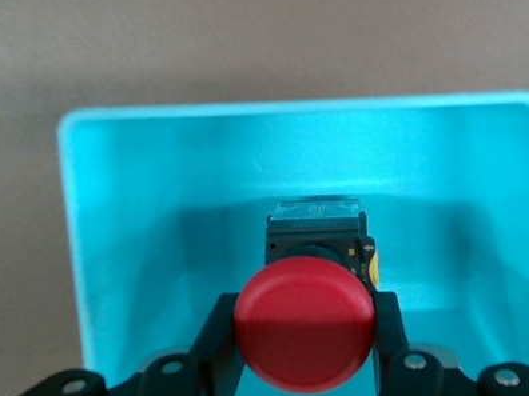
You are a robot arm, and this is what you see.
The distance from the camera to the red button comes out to 13 centimetres.
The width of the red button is 4 centimetres.
